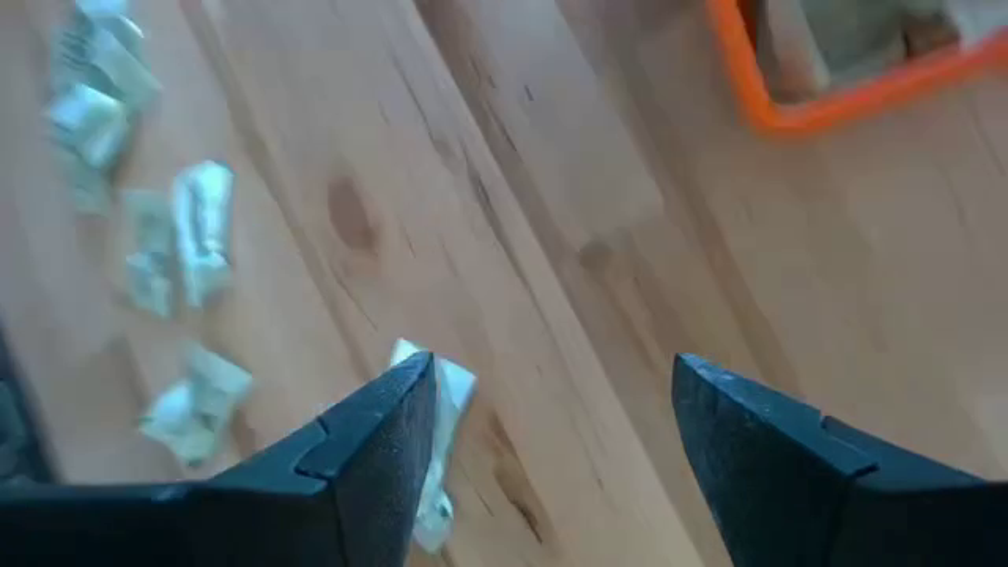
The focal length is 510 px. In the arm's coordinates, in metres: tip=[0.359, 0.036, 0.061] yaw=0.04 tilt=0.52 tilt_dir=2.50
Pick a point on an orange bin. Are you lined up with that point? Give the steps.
Orange bin: pixel (936, 70)
Going straight down, the gripper lands at: (628, 333)
Offset right in the image ≈ 0.067 m
Offset up in the image ≈ 0.058 m
Image right, in the arm's axes = (cos(yaw), sin(yaw)) = (cos(0.04), sin(0.04)) = (0.999, 0.040)
Image up, in the arm's axes = (-sin(yaw), cos(yaw)) = (-0.040, 0.999)
Move = offset right × image right + offset up × image up = 0.067 × (0.999, 0.040) + 0.058 × (-0.040, 0.999) = (0.065, 0.061) m
New position = tip + move = (0.359, 0.036) + (0.065, 0.061) = (0.424, 0.097) m
Length of the move = √(0.065² + 0.061²) = 0.089 m
Lined up (within 0.02 m)? 0.089 ≥ 0.02, so no
